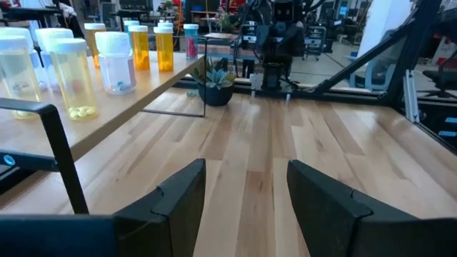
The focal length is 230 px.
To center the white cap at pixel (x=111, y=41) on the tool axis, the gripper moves 5.0 inches left and 2.4 inches up.
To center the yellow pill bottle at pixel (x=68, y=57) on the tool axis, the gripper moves 5.1 inches left and 1.9 inches up.
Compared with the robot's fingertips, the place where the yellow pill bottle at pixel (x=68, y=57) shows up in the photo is higher.
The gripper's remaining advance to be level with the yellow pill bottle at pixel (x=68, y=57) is 3.1 inches.
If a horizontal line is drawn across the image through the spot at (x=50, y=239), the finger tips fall above it.
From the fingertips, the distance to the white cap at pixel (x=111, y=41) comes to 7.9 inches.
